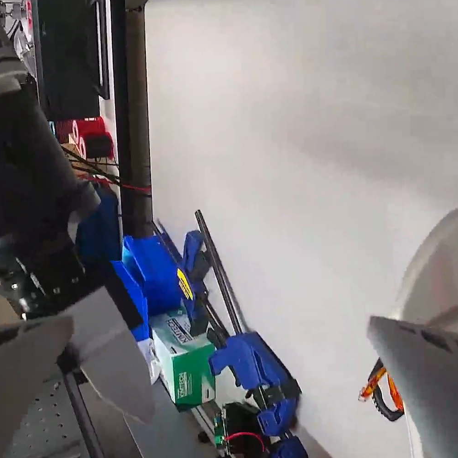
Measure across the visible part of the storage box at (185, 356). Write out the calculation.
True size ≈ 16.0 cm
Opposite edges: (172, 311), (200, 404)
Apparent size = √((200 - 172)² + (404 - 311)²) = 97 px
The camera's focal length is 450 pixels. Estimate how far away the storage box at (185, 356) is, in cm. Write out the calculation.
Distance = focal length × true size / apparent size = 450 × 16.0 / 97 = 74.2 cm
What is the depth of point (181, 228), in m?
0.750
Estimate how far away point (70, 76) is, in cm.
96.9
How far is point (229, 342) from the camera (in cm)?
59.9
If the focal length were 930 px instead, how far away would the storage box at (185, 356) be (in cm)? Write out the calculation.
Distance = focal length × true size / apparent size = 930 × 16.0 / 97 = 153.4 cm
